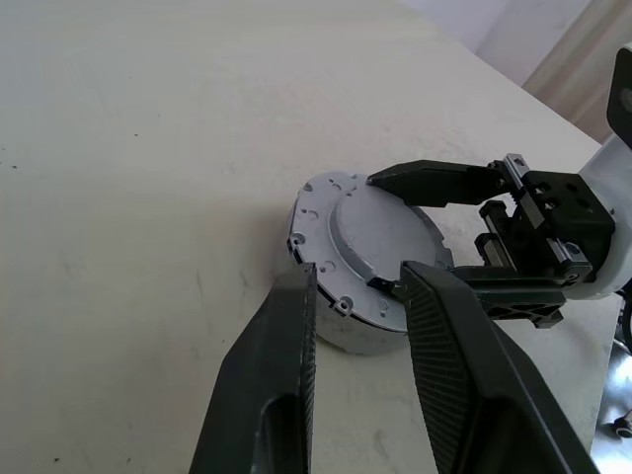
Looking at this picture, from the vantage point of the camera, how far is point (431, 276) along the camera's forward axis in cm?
8.6

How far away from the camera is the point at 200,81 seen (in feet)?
0.921

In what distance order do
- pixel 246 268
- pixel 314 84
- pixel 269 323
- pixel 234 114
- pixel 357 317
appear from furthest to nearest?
pixel 314 84, pixel 234 114, pixel 246 268, pixel 357 317, pixel 269 323

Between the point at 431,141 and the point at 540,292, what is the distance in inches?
8.99

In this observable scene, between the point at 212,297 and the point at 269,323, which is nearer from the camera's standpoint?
the point at 269,323

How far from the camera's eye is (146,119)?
0.233 m

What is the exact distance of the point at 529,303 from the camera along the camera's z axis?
0.519ft

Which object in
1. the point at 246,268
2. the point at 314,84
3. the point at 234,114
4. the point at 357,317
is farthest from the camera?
the point at 314,84

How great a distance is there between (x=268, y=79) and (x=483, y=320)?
29.7 centimetres

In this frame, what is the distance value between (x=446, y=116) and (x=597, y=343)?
256 millimetres

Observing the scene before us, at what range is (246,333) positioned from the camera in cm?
7.2

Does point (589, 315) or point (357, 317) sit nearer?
point (357, 317)

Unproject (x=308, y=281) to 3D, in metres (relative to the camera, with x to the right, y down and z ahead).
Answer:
(-0.002, 0.009, 0.087)

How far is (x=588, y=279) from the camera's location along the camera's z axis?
0.171 m

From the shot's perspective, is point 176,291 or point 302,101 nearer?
point 176,291

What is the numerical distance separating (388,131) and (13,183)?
26.9 cm

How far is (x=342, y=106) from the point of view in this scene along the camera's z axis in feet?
1.103

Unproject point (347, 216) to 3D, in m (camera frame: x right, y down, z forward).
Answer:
(0.014, -0.011, 0.180)

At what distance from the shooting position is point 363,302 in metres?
0.160

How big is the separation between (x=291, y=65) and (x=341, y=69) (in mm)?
59

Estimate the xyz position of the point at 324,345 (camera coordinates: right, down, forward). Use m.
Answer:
(0.004, 0.050, 0.186)

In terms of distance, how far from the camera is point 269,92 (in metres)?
0.306
